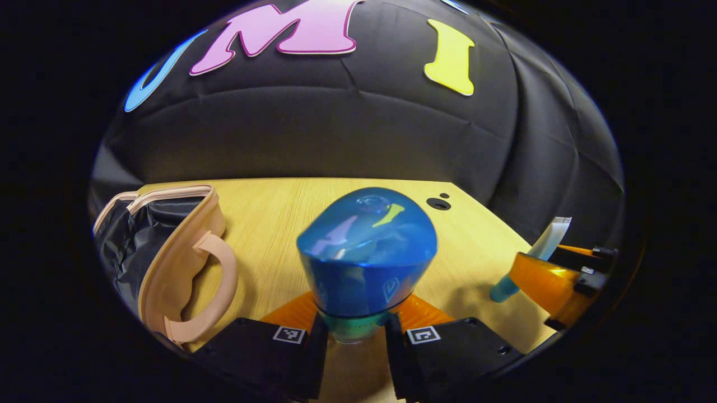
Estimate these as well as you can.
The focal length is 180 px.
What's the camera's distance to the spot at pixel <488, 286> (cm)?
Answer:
16.4 cm
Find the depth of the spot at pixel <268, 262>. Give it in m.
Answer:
0.186 m
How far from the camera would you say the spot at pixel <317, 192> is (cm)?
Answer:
36.8 cm
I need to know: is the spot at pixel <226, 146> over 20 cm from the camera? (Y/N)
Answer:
Y
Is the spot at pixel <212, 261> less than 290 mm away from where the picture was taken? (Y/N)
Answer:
Y
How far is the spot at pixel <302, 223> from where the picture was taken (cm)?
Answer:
26.8 cm
